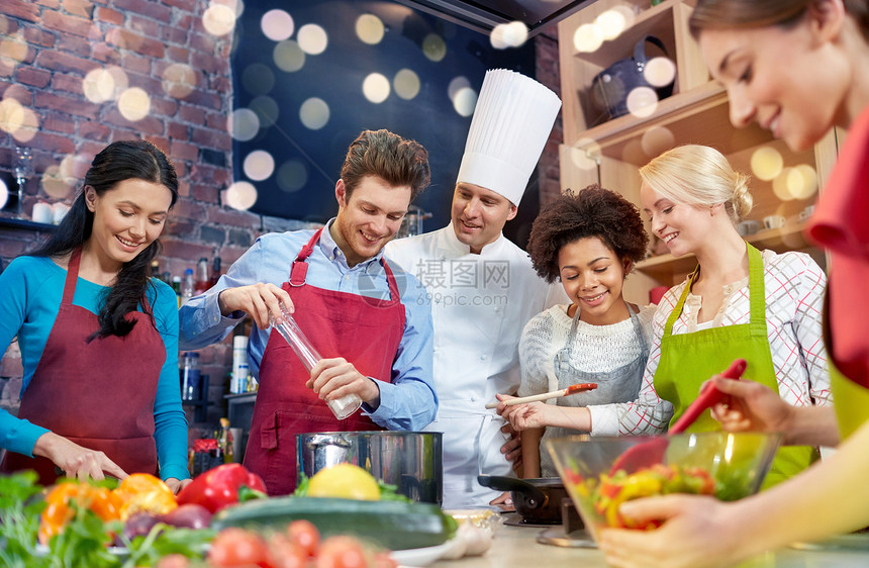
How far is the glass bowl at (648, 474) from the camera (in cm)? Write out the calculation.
Edge pixels: (549, 453), (779, 445)
Actual span ≈ 21.9 cm
Span in the image = √((779 − 549)² + (453 − 445)²) = 230 px
Focal length ≈ 710 px
Distance = focal length × actual span ÷ span in the image = 710 × 21.9 ÷ 230 = 67.6 cm
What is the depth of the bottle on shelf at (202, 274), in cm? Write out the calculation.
Edge pixels: (201, 257), (201, 293)
Actual span ≈ 16.8 cm
Span in the image = 293 − 257 = 36 px
Distance = focal length × actual span ÷ span in the image = 710 × 16.8 ÷ 36 = 331.3 cm
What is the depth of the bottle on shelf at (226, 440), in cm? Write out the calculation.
Edge pixels: (225, 417), (226, 463)
Actual span ≈ 20.0 cm
Span in the image = √((226 − 225)² + (463 − 417)²) = 46 px
Distance = focal length × actual span ÷ span in the image = 710 × 20.0 ÷ 46 = 308.7 cm
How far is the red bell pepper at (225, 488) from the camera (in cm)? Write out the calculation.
Edge pixels: (179, 504), (254, 473)
Actual span ≈ 9.0 cm
Span in the image = √((254 − 179)² + (504 − 473)²) = 81 px
Distance = focal length × actual span ÷ span in the image = 710 × 9.0 ÷ 81 = 78.9 cm
